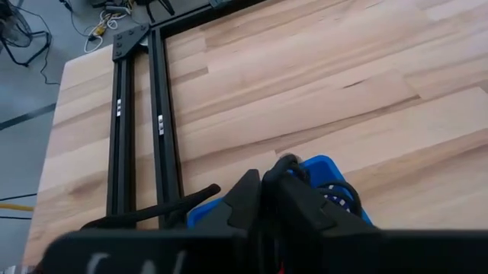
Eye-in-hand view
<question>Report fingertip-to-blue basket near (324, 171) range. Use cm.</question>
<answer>7.9</answer>
